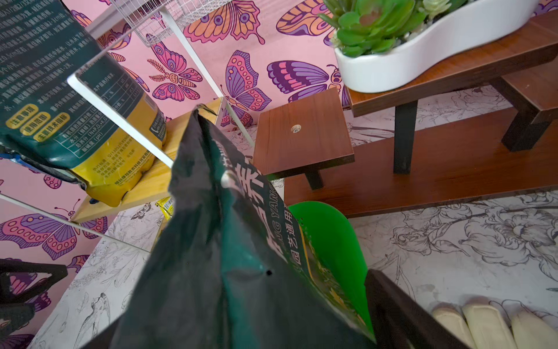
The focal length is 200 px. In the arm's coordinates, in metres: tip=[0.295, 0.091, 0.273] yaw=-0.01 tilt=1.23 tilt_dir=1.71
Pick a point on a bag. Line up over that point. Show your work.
Bag: pixel (57, 133)
Going straight down, the gripper lands at: (347, 336)
Gap right in the picture ≈ -0.255 m
Gap up in the picture ≈ 0.157 m
Picture right, in the arm's axes = (cos(yaw), sin(yaw)) = (cos(-0.01), sin(-0.01)) = (1.000, -0.010)
Picture up, in the arm's axes = (-sin(yaw), cos(yaw)) = (0.010, 1.000)
Move = gap right × picture right + gap up × picture up = -0.255 × (1.000, -0.010) + 0.157 × (0.010, 1.000) = (-0.253, 0.160) m
Goal = tip + move = (0.295, 0.091) + (-0.253, 0.160) = (0.042, 0.251) m
Distance to move = √((-0.253)² + 0.160²) = 0.299 m
Lined up before moving (within 0.02 m)? 0.299 ≥ 0.02, so no
